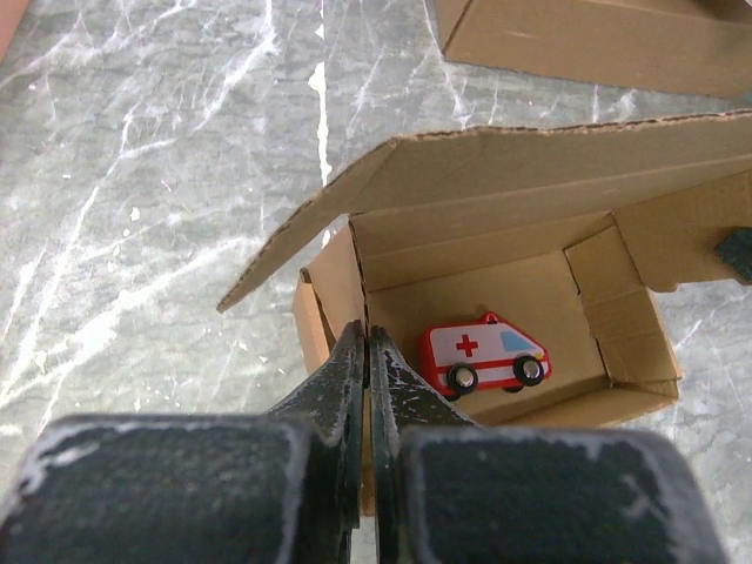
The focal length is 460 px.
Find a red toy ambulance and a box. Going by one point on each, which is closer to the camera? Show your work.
Red toy ambulance: pixel (487, 353), depth ≈ 24.5 cm
Box: pixel (670, 46), depth ≈ 31.2 cm
Compare the depths: 24.5 < 31.2
Closer to the camera: red toy ambulance
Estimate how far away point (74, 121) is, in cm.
24.4
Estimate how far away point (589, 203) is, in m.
0.199
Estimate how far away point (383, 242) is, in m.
0.173
